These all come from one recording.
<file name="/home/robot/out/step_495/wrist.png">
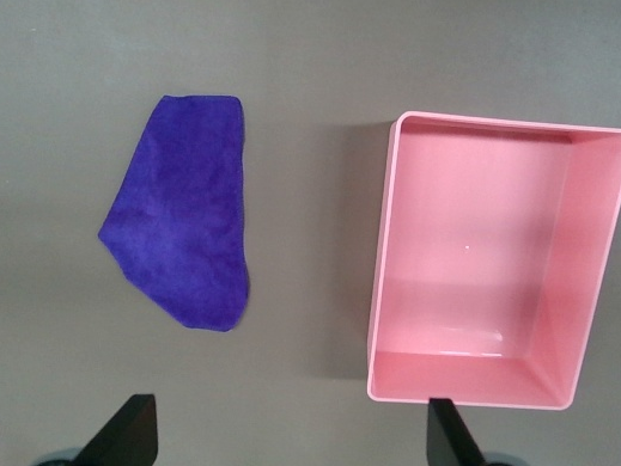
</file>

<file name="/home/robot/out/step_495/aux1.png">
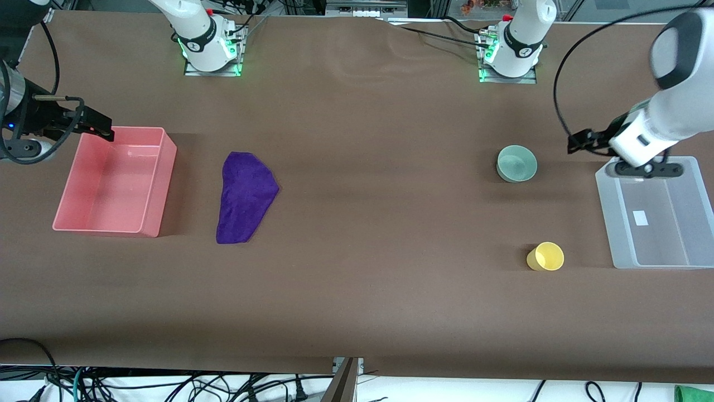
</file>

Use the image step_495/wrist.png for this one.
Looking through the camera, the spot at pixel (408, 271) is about 58.4 centimetres away.
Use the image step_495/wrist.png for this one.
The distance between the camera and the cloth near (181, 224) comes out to 57.2 centimetres.
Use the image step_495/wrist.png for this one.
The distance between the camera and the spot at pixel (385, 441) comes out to 64.9 centimetres.
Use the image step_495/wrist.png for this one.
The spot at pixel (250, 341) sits 61.4 centimetres from the camera.
